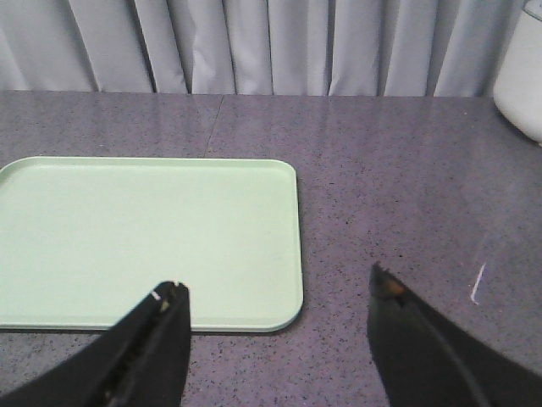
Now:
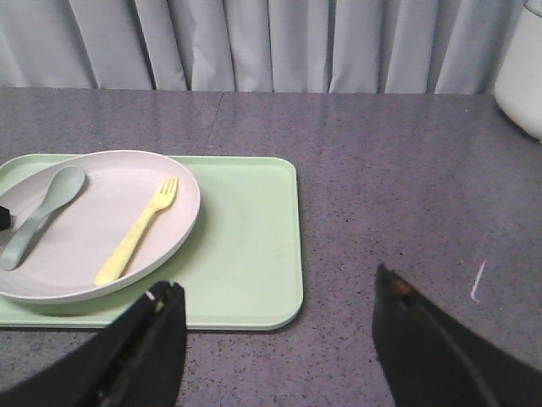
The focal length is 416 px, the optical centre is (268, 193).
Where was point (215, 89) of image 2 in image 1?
[215, 92]
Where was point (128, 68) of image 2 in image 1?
[128, 71]
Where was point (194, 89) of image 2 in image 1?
[194, 92]
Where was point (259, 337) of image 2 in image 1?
[259, 339]
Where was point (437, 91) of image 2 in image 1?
[436, 94]
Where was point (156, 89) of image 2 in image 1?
[156, 92]
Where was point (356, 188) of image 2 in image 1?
[355, 190]
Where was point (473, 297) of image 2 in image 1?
[473, 299]
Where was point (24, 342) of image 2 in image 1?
[25, 343]
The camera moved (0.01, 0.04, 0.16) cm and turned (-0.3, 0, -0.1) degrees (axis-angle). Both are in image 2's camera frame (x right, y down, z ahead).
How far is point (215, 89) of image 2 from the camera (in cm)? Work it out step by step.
Same point in image 1: (215, 92)
Lens distortion: small
Corrected for the turn = (215, 92) rotated by (0.3, 0, 0.1) degrees = (215, 90)
Parallax in y = 90 − 89 = 1 px, too small to triangulate
Estimated depth ≈ 77.0 cm
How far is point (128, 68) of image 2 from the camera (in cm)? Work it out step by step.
Same point in image 1: (128, 71)
Lens distortion: small
Corrected for the turn = (128, 71) rotated by (0.3, 0, 0.1) degrees = (128, 68)
Parallax in x = 128 − 128 = 0 px, too small to triangulate
Estimated depth ≈ 75.0 cm
